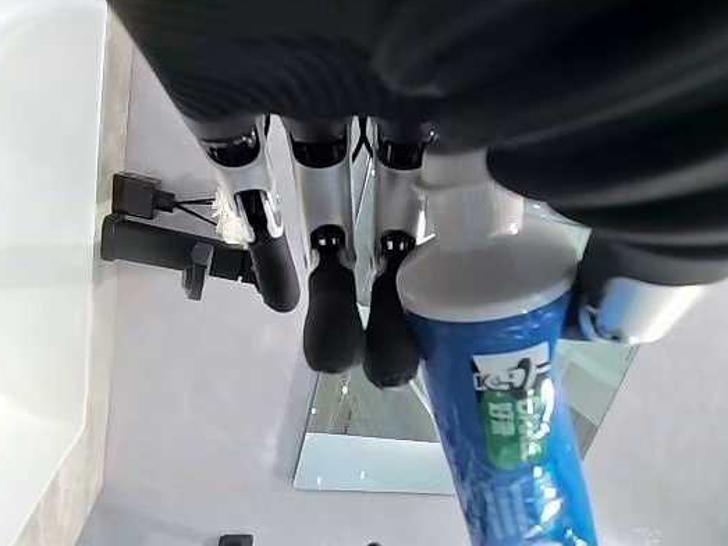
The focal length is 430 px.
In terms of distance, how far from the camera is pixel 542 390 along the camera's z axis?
104mm

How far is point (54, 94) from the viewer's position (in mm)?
394

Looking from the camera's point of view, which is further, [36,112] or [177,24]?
[36,112]

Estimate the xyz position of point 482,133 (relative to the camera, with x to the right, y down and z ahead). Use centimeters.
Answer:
(1.7, -2.0, 6.4)

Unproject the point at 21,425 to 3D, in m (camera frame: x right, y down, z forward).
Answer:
(-0.316, 0.141, 0.392)

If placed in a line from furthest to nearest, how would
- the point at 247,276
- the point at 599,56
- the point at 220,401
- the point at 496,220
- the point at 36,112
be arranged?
the point at 220,401 → the point at 247,276 → the point at 36,112 → the point at 496,220 → the point at 599,56

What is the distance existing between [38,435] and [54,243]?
0.608 feet

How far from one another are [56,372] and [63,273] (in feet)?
0.383

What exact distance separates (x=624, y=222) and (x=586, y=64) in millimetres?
27

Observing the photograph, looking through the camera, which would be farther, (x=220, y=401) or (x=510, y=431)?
(x=220, y=401)

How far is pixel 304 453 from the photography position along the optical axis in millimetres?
749

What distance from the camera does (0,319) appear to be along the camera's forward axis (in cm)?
43.5

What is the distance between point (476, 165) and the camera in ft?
0.305

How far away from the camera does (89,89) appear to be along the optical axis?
405 millimetres

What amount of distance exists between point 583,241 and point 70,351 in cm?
54.5

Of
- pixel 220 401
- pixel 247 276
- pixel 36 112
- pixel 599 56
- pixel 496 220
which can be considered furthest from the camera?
pixel 220 401

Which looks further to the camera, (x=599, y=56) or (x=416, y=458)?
(x=416, y=458)

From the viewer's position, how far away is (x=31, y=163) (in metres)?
0.405

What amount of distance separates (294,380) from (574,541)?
24.29 inches

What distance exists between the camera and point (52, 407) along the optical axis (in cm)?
43.2

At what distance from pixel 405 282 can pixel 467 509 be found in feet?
0.248

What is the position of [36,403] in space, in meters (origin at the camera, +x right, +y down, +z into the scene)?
(-0.325, 0.130, 0.425)

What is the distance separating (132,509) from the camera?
0.703 meters
